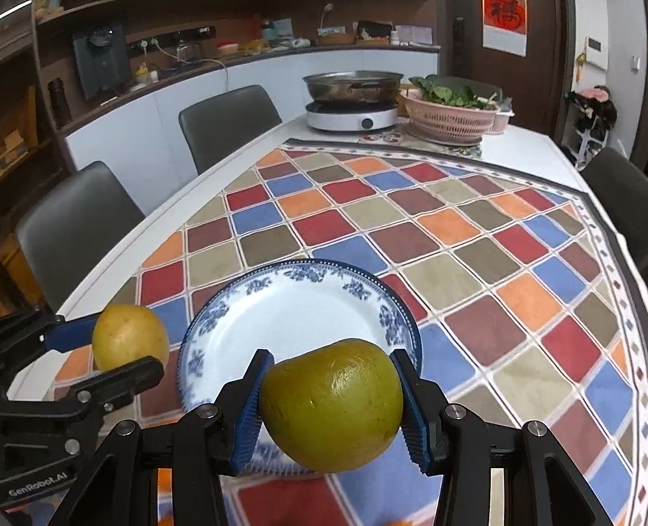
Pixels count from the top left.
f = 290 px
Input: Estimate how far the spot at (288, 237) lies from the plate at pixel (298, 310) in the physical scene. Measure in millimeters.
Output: 127mm
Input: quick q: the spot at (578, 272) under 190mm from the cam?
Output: No
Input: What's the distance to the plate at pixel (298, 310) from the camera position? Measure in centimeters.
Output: It's 28.0cm away.
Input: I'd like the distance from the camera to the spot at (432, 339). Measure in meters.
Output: Maybe 0.244m.
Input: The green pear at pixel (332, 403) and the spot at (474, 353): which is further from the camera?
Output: The spot at (474, 353) sits farther back.
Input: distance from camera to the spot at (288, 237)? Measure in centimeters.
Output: 37.7cm from the camera.
